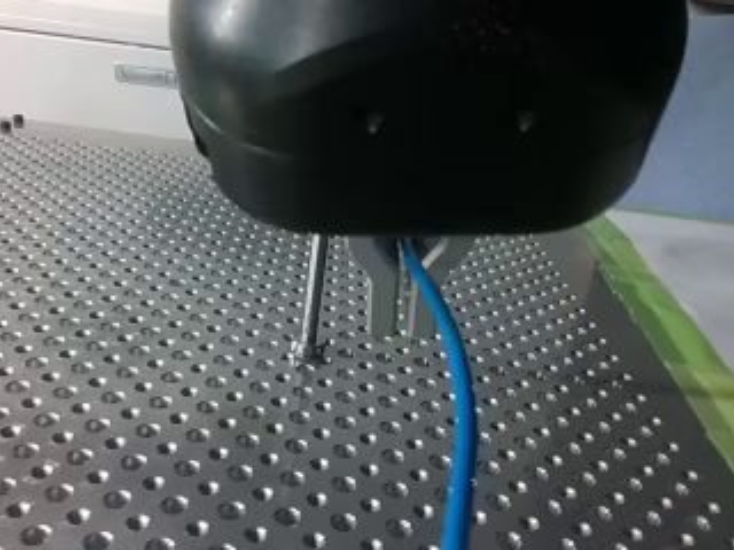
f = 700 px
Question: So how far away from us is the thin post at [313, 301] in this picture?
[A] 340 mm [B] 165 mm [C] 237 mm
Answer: A

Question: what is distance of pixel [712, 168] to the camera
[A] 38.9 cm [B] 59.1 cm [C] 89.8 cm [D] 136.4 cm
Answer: C

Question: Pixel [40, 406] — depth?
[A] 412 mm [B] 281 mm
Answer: B

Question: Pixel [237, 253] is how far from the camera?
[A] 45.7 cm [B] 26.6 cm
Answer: A

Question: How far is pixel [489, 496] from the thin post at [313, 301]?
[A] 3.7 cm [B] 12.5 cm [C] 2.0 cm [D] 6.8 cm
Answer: B

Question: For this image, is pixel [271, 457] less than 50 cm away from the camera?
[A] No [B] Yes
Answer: B

